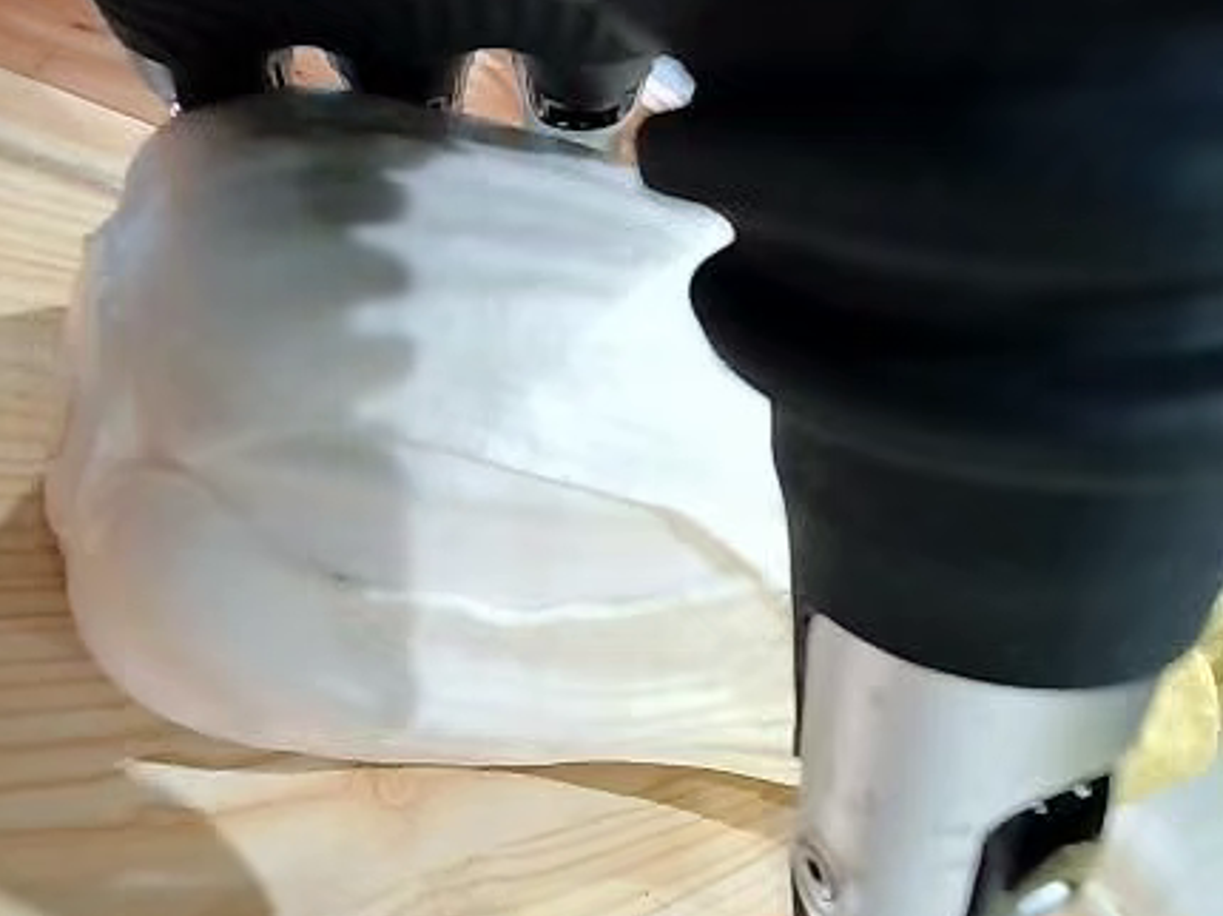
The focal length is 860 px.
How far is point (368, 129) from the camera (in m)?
0.12
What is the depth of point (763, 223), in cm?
6.1
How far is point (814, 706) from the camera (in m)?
0.09
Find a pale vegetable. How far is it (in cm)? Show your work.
Location: (410, 482)
Edges: (414, 758), (444, 121)
Apparent size = √((444 − 414)² + (758 − 121)²) = 638 px
Actual size ≈ 9.5 cm
Depth = focal length × actual size / apparent size = 860 × 9.5 / 638 = 12.8 cm
